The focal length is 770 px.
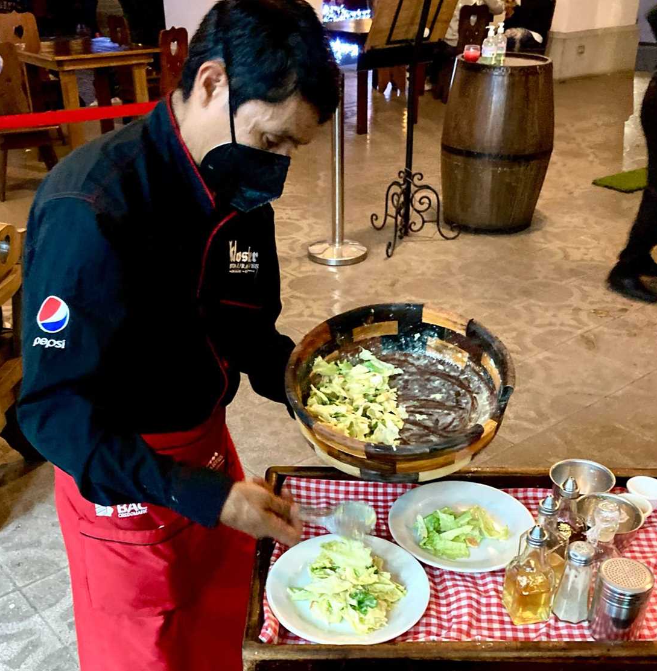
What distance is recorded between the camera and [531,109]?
4.47 meters

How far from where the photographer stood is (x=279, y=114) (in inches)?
47.8

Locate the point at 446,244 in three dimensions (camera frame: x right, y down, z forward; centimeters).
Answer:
(75, -58, 484)

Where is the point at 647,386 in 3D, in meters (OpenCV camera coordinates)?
(1.40, 0.23, 3.36)

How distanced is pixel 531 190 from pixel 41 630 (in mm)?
3731

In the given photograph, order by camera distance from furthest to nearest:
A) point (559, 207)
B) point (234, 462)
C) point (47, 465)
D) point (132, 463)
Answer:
point (559, 207) → point (47, 465) → point (234, 462) → point (132, 463)

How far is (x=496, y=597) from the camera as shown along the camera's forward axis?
133cm

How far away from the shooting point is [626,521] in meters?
1.43

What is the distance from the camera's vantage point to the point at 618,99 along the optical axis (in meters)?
8.53

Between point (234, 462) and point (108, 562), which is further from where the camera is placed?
point (234, 462)

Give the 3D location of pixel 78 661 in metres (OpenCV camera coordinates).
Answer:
(-0.67, 0.88, 2.11)

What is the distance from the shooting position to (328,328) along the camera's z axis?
1616 millimetres

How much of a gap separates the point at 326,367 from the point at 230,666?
0.74m

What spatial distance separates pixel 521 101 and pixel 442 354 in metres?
3.26

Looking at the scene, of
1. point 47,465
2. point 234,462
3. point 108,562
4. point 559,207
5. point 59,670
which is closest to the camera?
point 108,562

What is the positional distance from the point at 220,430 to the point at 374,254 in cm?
320

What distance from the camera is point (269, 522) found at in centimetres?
129

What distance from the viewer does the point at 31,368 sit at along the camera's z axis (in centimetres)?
122

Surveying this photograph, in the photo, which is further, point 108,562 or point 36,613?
point 36,613

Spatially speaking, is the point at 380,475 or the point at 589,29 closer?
the point at 380,475

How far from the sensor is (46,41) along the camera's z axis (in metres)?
7.16

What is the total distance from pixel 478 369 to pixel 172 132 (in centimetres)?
75

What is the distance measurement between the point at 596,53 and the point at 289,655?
32.8 feet
